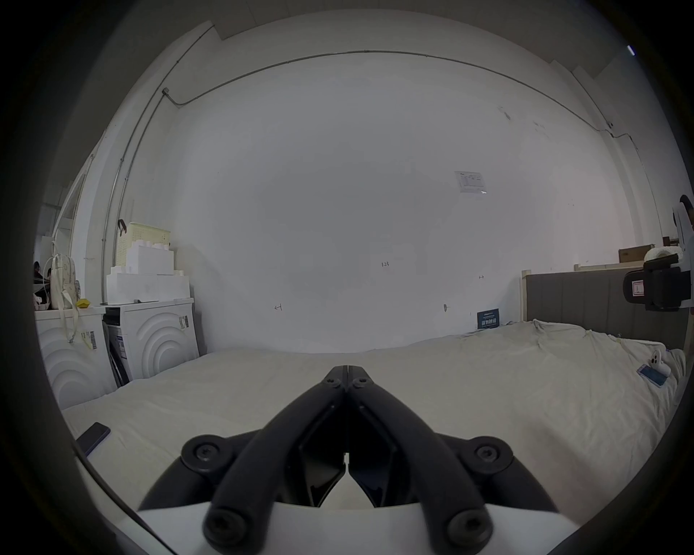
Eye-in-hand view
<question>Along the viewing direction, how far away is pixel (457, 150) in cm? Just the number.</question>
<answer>113.0</answer>
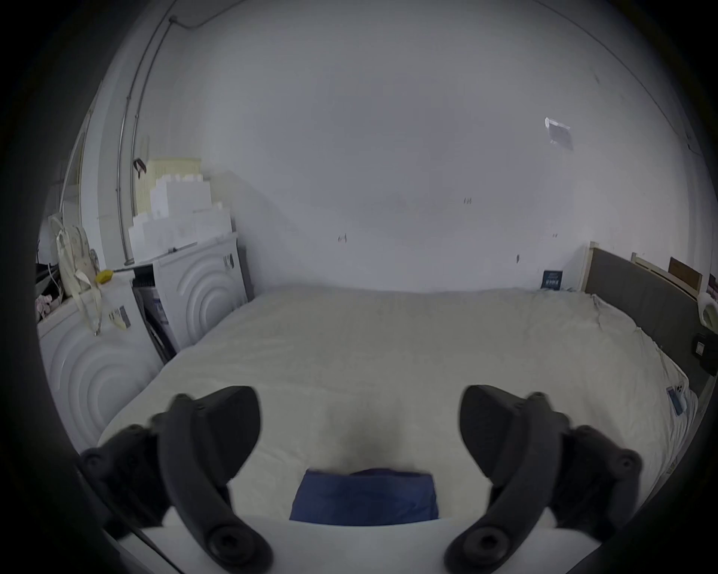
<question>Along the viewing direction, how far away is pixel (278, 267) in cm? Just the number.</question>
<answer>120.9</answer>
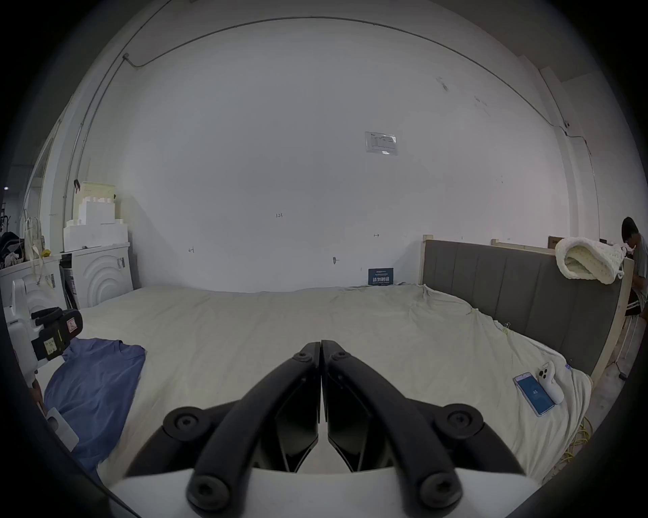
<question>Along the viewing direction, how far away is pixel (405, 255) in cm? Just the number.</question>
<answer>123.5</answer>
